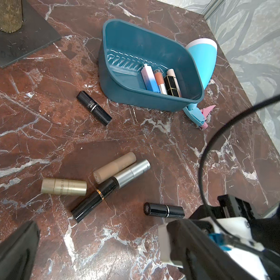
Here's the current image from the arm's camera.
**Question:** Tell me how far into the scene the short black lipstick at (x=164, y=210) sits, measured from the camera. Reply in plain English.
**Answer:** In this image, the depth of the short black lipstick at (x=164, y=210) is roughly 11.3 in.

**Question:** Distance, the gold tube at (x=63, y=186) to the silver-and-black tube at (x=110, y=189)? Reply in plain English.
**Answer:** The distance of the gold tube at (x=63, y=186) from the silver-and-black tube at (x=110, y=189) is about 2.9 in.

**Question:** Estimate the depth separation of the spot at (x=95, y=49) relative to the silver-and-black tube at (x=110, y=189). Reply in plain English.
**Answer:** Seen from the camera, the spot at (x=95, y=49) lies further off than the silver-and-black tube at (x=110, y=189) by about 4.2 in.

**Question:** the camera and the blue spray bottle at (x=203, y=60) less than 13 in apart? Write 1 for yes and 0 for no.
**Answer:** 0

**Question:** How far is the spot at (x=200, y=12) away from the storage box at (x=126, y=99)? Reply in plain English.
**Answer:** distance from the spot at (x=200, y=12) to the storage box at (x=126, y=99) is roughly 28.5 in

